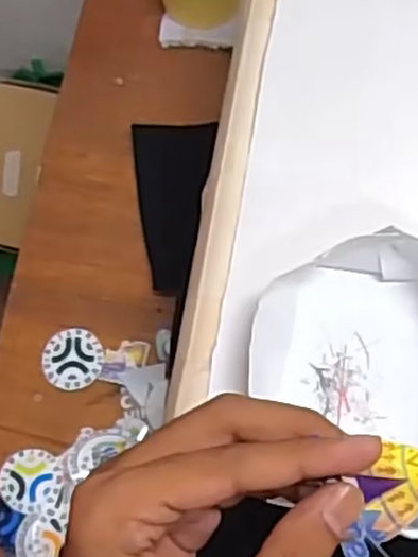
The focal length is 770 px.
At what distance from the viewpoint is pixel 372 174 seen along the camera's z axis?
0.593 meters

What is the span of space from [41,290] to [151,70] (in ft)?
0.853

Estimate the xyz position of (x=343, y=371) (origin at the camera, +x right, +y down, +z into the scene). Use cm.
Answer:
(9.5, 6.6, 53.4)

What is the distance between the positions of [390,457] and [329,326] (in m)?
0.301

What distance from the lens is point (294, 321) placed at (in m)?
0.548

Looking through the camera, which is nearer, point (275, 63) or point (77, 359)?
point (275, 63)

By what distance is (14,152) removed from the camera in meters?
1.289

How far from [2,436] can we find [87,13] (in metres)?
0.457

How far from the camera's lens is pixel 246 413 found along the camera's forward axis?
0.840 feet

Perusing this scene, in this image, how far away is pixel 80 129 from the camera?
81.4cm

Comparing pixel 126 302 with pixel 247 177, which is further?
pixel 126 302

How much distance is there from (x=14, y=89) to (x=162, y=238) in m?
0.630

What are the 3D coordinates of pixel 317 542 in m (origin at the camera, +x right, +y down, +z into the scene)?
(0.035, 0.086, 0.240)

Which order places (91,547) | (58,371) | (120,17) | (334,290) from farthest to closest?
(120,17)
(58,371)
(334,290)
(91,547)

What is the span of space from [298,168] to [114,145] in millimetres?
267

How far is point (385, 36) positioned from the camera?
623mm

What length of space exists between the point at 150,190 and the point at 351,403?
347 millimetres

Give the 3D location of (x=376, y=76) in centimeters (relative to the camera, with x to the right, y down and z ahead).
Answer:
(13.0, -15.5, 61.3)

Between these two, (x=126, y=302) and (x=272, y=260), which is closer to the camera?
(x=272, y=260)

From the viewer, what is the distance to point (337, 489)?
9.79 inches

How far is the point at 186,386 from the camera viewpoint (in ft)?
1.810

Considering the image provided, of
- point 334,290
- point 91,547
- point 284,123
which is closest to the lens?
point 91,547

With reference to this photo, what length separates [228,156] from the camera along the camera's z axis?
0.608 m
